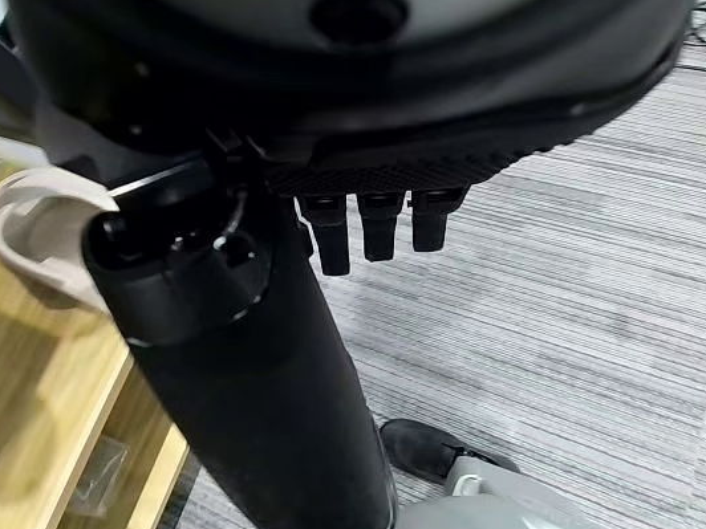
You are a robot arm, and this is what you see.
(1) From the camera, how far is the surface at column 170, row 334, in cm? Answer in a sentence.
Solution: Measured from the camera, the surface at column 170, row 334 is 6.5 centimeters away.
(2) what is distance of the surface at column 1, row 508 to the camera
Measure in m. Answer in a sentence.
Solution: Along the camera's viewing axis, the surface at column 1, row 508 is 0.321 meters out.
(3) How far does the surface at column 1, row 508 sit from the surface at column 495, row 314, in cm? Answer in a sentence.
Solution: The surface at column 495, row 314 and the surface at column 1, row 508 are 60.3 centimeters apart.
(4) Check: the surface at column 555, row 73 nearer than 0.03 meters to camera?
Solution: Nope.
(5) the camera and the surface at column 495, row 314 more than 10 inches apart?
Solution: Yep.
